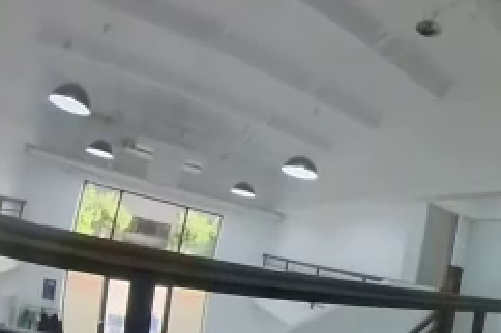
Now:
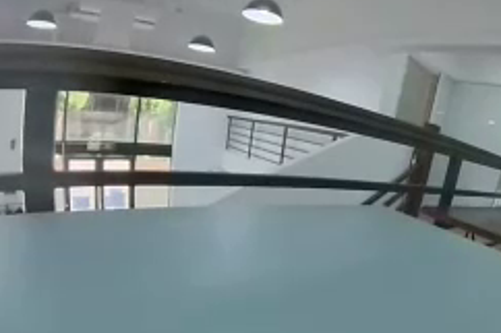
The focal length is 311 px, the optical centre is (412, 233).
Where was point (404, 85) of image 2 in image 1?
[426, 231]
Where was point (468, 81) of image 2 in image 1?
[485, 219]
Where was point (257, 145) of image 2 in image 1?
hidden
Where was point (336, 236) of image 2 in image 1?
out of view
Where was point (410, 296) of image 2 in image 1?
out of view
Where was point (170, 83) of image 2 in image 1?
[246, 285]
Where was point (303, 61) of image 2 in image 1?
[333, 209]
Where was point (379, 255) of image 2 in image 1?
out of view
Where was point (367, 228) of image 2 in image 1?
out of view
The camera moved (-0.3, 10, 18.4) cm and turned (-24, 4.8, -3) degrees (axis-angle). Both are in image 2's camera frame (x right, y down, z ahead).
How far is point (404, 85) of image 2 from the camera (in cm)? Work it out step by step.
Same point in image 1: (426, 231)
Lens distortion: too large to triangulate
Estimated depth ≈ 407.9 cm
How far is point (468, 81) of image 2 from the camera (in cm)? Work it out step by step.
Same point in image 1: (485, 219)
Lens distortion: too large to triangulate
Estimated depth ≈ 466.9 cm
